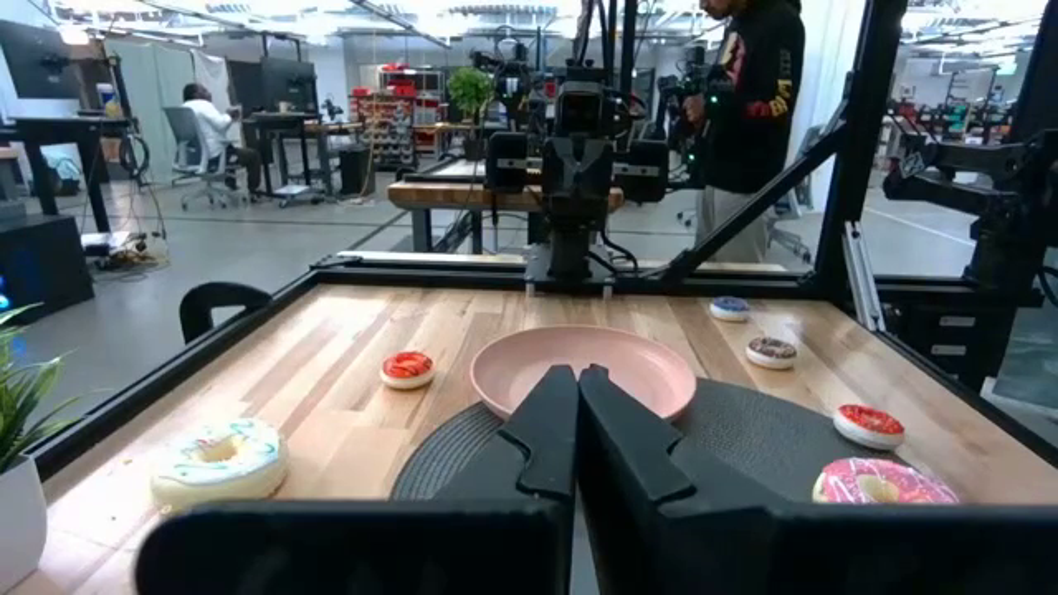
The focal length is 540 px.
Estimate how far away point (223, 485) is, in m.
0.33
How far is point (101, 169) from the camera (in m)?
3.69
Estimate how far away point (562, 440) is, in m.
0.07
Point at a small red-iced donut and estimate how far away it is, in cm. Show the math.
Position in the image: (405, 374)
Edges: (381, 371), (433, 371)
Span in the image = 433 − 381 = 52 px
True span ≈ 4.8 cm
Depth = focal length × true span ÷ span in the image = 540 × 4.8 ÷ 52 = 49.8 cm
